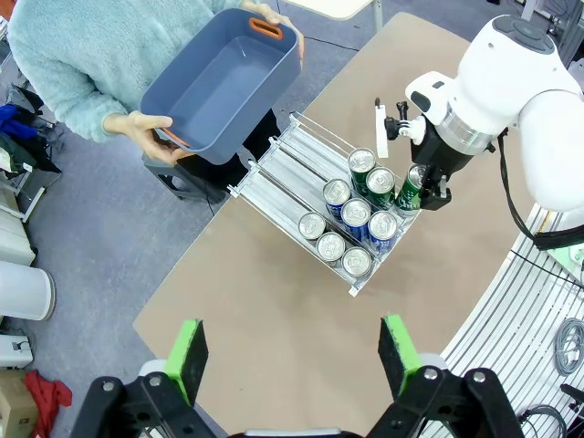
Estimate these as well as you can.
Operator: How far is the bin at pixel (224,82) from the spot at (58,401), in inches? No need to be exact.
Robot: 95 in
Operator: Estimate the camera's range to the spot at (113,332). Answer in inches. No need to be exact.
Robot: 68 in
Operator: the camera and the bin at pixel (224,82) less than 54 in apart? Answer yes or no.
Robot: yes
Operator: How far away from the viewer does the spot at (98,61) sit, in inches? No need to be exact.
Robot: 21 in
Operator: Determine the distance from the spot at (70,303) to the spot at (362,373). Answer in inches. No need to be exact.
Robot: 83 in
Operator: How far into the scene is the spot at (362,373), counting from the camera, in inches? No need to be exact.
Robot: 24 in
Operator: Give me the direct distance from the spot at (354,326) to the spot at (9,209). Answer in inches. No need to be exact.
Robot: 108 in
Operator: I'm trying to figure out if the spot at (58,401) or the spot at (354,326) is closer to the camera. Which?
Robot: the spot at (354,326)
